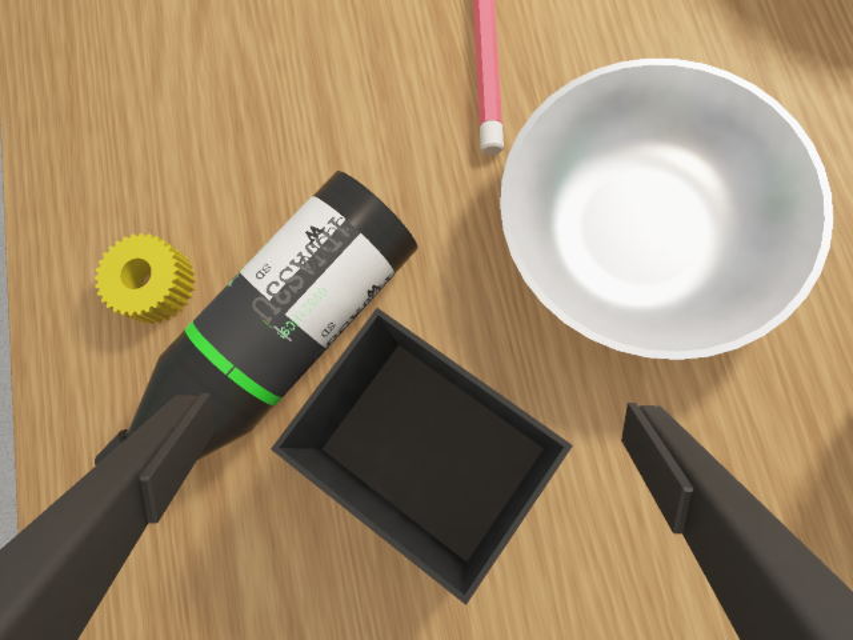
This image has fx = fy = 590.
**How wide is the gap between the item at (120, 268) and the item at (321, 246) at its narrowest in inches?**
1

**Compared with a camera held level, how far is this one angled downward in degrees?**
77

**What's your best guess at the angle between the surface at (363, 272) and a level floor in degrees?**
54

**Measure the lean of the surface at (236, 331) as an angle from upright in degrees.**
87

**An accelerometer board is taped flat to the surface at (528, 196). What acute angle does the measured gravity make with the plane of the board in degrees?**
40

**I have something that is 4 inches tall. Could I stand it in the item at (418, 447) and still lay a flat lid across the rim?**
no

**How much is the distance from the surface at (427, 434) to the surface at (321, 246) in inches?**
4

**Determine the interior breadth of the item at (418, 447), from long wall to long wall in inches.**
2

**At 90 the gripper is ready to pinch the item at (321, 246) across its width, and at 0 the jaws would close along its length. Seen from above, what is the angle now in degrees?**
50

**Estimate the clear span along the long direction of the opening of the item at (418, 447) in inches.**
3

